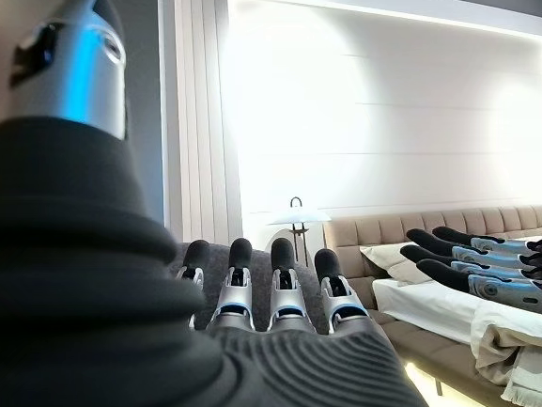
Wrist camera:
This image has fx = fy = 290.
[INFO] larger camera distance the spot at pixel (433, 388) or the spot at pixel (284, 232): The spot at pixel (284, 232)
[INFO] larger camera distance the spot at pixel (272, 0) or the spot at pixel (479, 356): The spot at pixel (272, 0)
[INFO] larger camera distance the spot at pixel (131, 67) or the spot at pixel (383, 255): The spot at pixel (383, 255)
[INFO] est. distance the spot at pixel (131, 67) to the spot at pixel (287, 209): 4.3 ft
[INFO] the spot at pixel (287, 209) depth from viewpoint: 6.8 ft
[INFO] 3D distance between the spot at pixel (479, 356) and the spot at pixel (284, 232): 3.7 ft
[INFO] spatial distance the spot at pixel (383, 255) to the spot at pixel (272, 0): 7.1 ft
